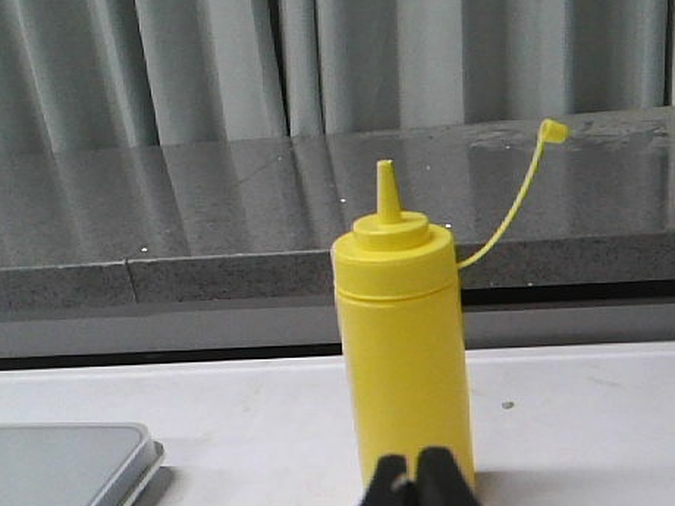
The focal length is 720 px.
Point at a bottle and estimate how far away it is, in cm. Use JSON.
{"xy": [396, 285], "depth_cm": 33.1}
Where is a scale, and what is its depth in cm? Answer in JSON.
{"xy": [38, 493], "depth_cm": 41.0}
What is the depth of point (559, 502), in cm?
41.3
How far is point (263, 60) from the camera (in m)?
1.129
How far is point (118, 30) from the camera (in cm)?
113.9
